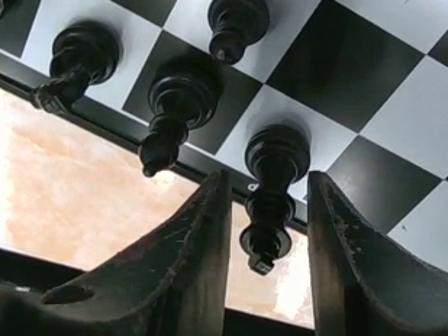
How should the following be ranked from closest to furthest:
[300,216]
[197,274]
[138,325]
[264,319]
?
[138,325] → [197,274] → [300,216] → [264,319]

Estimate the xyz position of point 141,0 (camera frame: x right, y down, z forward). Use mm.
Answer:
(-22, -44, 148)

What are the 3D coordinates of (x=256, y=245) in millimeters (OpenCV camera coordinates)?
(8, 19, 147)

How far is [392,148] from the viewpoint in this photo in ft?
0.540

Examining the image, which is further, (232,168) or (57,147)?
(57,147)

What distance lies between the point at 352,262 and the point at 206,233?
0.031m

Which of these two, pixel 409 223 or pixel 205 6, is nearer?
pixel 205 6

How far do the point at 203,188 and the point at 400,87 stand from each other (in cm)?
6.3

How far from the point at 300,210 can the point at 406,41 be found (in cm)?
7.0

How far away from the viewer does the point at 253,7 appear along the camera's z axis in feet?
0.451

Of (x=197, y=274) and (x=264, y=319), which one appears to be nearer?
(x=197, y=274)

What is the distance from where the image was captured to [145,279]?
0.275 ft

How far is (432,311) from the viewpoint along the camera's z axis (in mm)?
65

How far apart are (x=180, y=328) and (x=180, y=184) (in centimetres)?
13.0

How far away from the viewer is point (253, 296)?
24.8cm

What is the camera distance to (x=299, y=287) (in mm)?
239

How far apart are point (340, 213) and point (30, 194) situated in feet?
0.500

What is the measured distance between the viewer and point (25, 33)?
0.529 ft

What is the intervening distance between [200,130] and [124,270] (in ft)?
0.292

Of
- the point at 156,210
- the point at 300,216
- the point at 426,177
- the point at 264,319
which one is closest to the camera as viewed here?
the point at 426,177

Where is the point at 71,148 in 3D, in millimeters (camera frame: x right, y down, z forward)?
(-54, -7, 210)

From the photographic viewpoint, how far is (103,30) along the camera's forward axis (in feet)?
0.508

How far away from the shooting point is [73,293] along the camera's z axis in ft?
0.254
